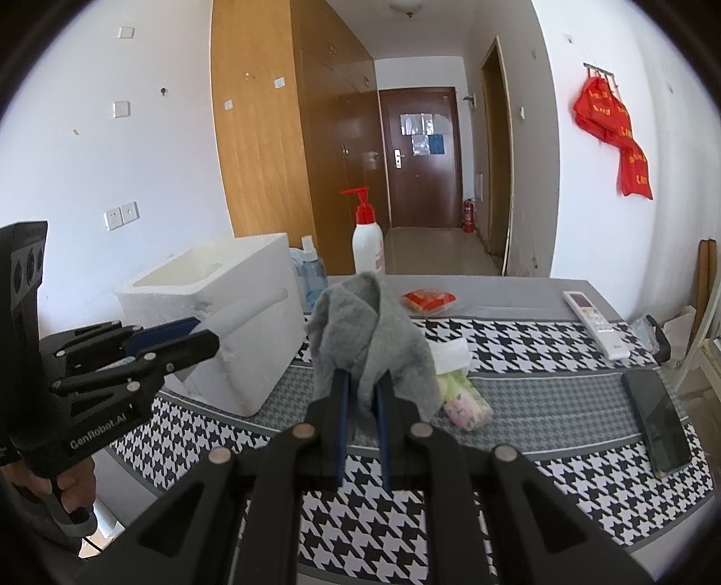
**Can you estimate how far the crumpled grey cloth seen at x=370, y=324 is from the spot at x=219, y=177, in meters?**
roughly 1.739 m

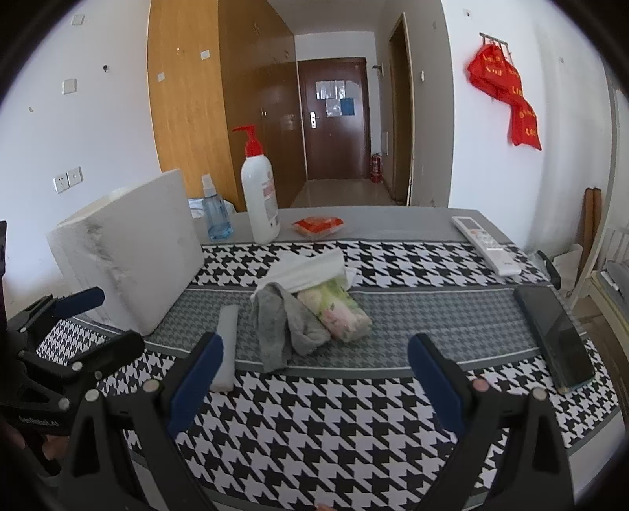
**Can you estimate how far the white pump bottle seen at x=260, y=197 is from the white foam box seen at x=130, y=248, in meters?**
roughly 0.211 m

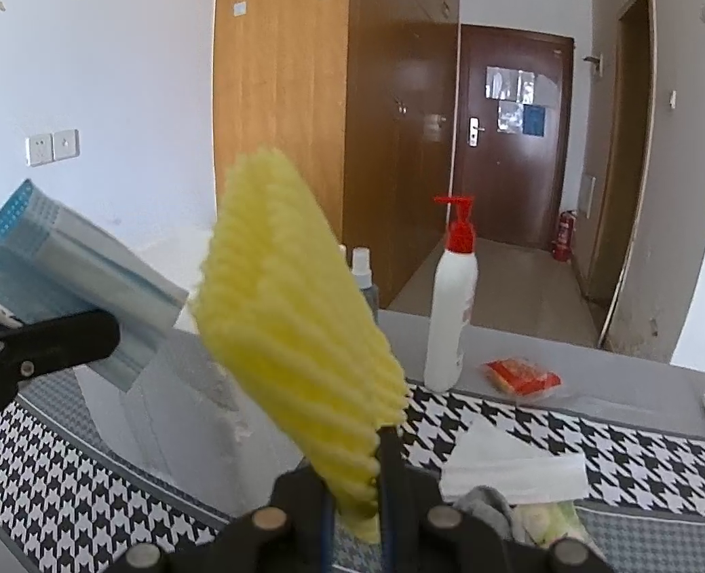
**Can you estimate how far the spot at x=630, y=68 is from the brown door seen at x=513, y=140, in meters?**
roughly 1.501 m

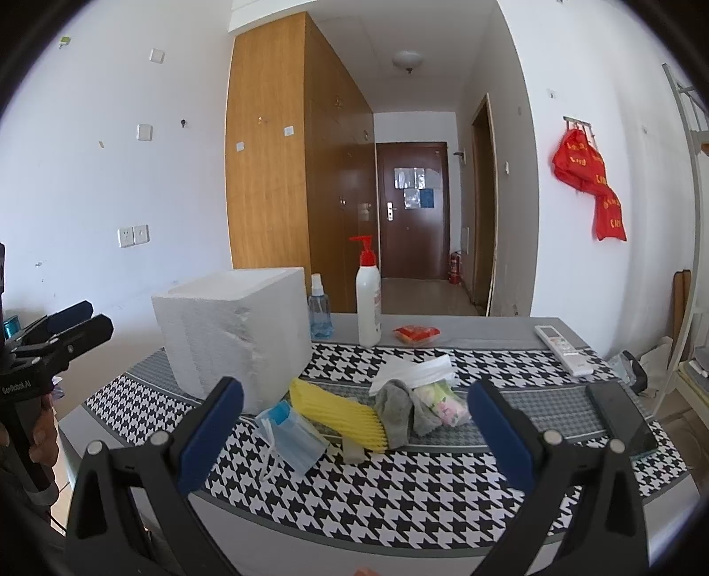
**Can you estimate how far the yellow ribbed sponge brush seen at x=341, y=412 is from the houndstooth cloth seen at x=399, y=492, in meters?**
roughly 0.101 m

